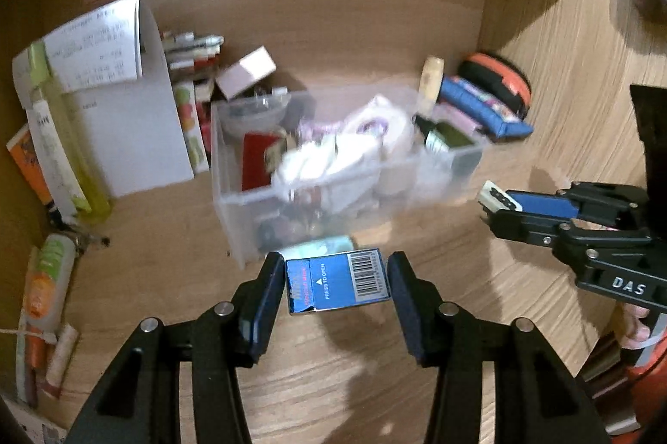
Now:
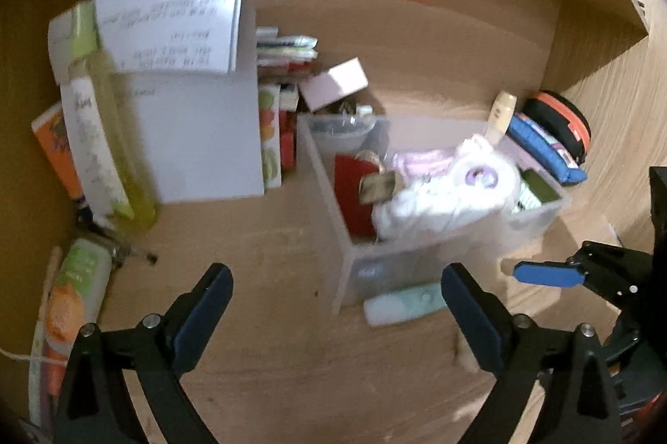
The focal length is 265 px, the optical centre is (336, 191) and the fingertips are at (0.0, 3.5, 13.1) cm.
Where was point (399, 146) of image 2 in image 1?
[317, 119]
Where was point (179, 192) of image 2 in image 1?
[126, 185]
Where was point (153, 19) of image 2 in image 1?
[85, 47]
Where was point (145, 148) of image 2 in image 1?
[95, 152]
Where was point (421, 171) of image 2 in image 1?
[321, 135]
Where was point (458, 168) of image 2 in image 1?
[352, 125]
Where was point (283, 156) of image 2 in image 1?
[205, 142]
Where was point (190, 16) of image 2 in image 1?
[108, 41]
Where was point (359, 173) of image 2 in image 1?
[265, 145]
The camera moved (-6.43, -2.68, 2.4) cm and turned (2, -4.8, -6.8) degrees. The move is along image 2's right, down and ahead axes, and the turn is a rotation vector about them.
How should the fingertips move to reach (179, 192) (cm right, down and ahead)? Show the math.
In image 1: (126, 185)
Lens distortion: too large to triangulate
Estimated depth ≈ 23.8 cm
Right of the camera ≈ -16.2 cm
Down from the camera ≈ 0.0 cm
From the fingertips = (right, down, depth) − fingertips = (-16.2, 0.0, 23.8) − (0.0, 3.5, 13.1) = (-16.2, -3.5, 10.7) cm
Between the fingers? no
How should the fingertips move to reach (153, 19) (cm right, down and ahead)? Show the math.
In image 1: (85, 47)
Lens distortion: too large to triangulate
Estimated depth ≈ 11.2 cm
Right of the camera ≈ -11.9 cm
Down from the camera ≈ -11.2 cm
From the fingertips = (right, down, depth) − fingertips = (-11.9, -11.2, 11.2) − (0.0, 3.5, 13.1) = (-11.9, -14.7, -1.9) cm
Between the fingers? no
